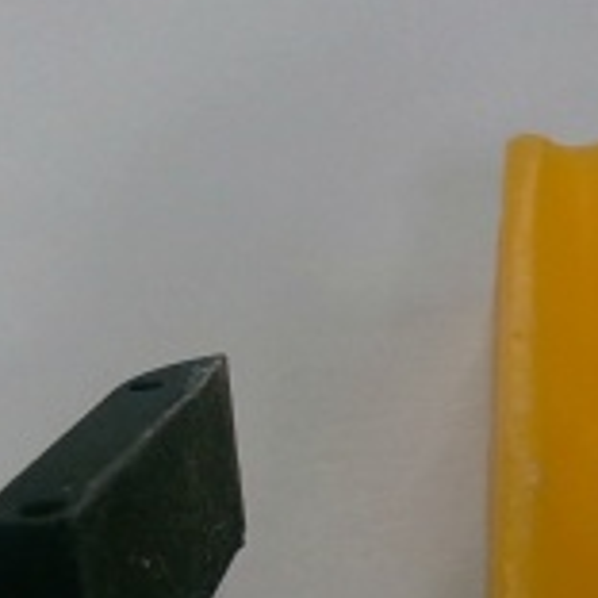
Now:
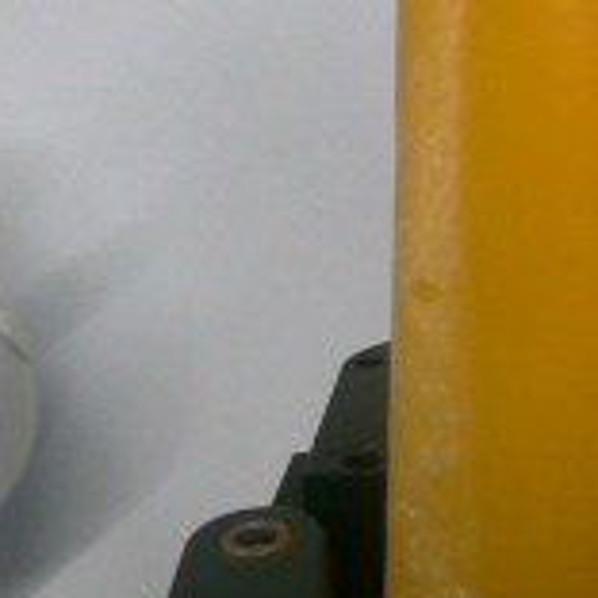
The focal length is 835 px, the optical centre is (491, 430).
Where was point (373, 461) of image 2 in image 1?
on the gripper
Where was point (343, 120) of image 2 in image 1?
[2, 100]
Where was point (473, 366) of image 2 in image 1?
moved
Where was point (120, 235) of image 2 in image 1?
out of view
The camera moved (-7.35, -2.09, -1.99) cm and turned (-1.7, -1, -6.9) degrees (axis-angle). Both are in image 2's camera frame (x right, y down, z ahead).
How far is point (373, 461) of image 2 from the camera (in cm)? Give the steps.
In image 1: it moves with the camera, so can't triangulate
Estimated depth ≈ 8.8 cm
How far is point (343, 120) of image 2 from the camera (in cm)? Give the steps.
In image 1: (2, 100)
Lens distortion: small
Without the rotation = (2, 100) rotated by (1.7, 1, 6.9) degrees = (60, 18)
Parallax in x = 60 - 343 = -283 px
Pixels from centre = 60 - 491 = -431 px
Depth = (focal length · move right - pixels from centre · move ahead) / parallax = (835 · (-7.35) - (-431) · (-1.99)) / (-283) = (-6137.25 - 857.69) / (-283) = -6994.94 / (-283) = 24.7 cm
